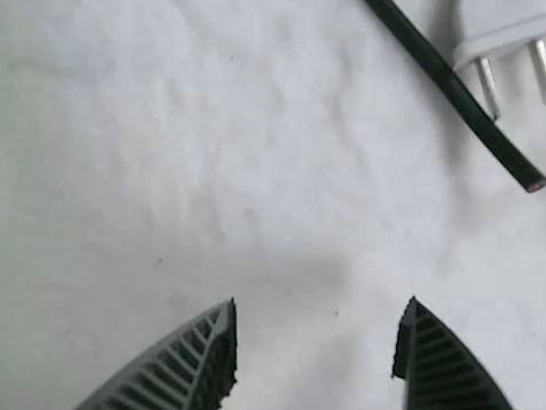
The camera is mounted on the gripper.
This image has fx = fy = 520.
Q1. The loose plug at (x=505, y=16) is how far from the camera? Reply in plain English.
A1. Looks like 12.1cm.

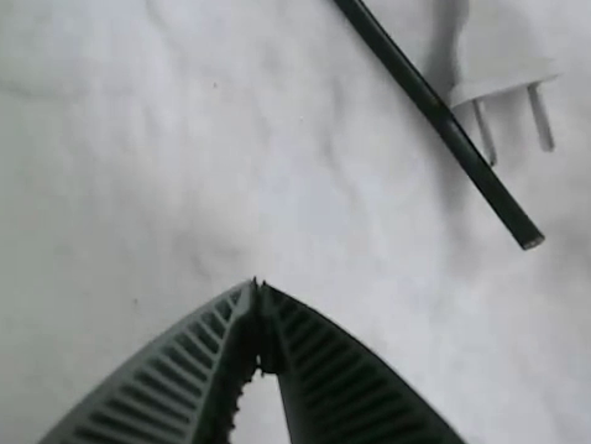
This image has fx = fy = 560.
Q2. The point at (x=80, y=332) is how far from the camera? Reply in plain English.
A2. Looks like 15.6cm.

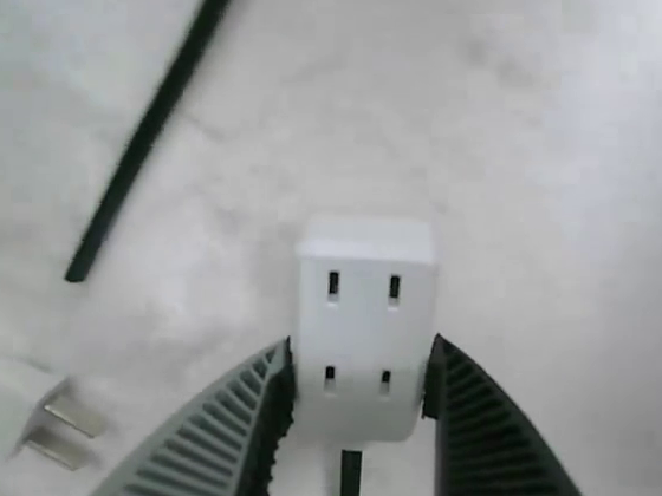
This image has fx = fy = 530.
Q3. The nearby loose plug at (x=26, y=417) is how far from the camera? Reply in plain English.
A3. Looks like 14.6cm.

